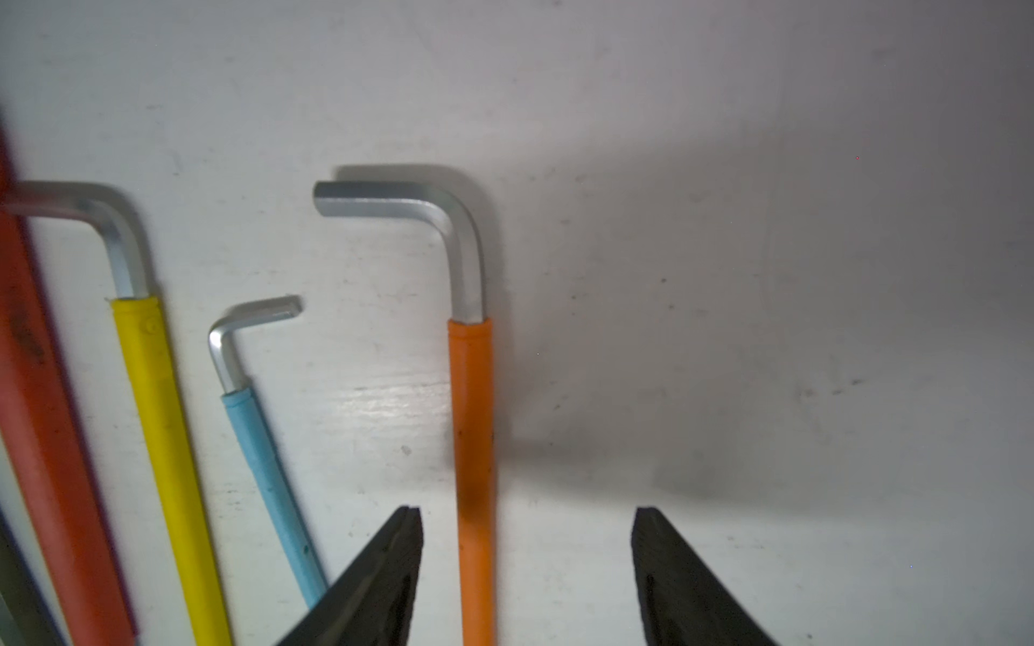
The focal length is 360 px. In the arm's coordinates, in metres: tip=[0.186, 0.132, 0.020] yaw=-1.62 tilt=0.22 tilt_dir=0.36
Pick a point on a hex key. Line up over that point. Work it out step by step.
Hex key: pixel (256, 313)
Where the gripper would land: (525, 479)
Offset right in the picture ≈ -0.078 m
Offset up in the picture ≈ 0.048 m
Picture right, in the arm's axes = (cos(yaw), sin(yaw)) = (cos(-1.62), sin(-1.62)) = (-0.049, -0.999)
Picture up, in the arm's axes = (-sin(yaw), cos(yaw)) = (0.999, -0.049)
Move = offset right × picture right + offset up × picture up = -0.078 × (-0.049, -0.999) + 0.048 × (0.999, -0.049) = (0.052, 0.076) m
New position = tip + move = (0.186, 0.132) + (0.052, 0.076) = (0.238, 0.208) m
Length of the move = √(0.052² + 0.076²) = 0.092 m
Lined up before the move (within 0.02 m)? 0.092 ≥ 0.02, so no
